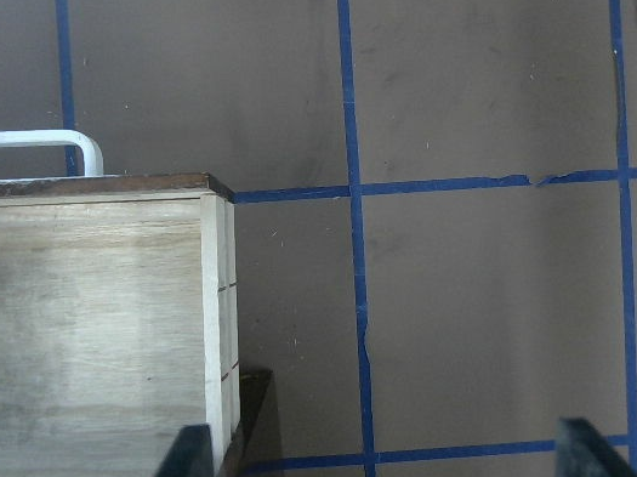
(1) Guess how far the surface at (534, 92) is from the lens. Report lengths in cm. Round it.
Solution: about 49 cm
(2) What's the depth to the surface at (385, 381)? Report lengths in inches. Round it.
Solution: about 20 in
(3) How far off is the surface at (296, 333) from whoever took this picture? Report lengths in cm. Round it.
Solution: about 50 cm
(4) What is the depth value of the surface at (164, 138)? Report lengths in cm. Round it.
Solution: about 49 cm
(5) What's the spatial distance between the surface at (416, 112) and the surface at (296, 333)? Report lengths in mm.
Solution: about 221 mm
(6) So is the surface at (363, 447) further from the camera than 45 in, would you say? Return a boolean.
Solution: false
